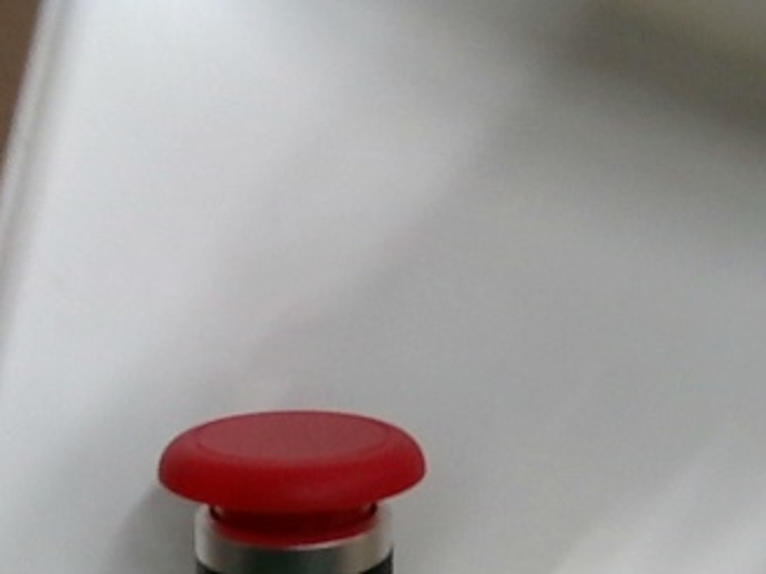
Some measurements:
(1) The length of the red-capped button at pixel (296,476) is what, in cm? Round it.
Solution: It's 4 cm long.
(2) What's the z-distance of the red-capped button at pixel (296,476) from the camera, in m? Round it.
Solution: 0.12 m from the camera.
